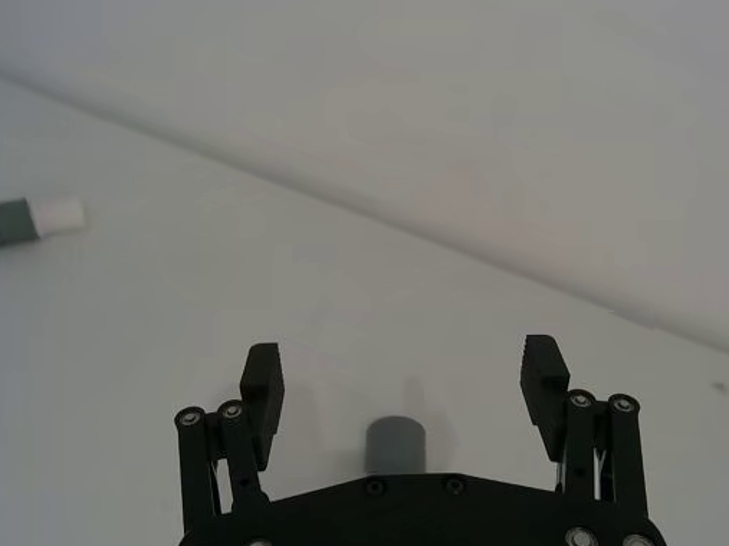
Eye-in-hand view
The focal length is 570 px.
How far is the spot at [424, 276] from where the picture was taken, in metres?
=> 0.372
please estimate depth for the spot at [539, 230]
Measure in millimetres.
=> 380
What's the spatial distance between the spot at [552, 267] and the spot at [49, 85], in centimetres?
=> 44.4
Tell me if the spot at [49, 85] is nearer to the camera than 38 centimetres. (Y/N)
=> N
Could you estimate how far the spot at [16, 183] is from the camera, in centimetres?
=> 38.5
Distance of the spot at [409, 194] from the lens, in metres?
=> 0.410
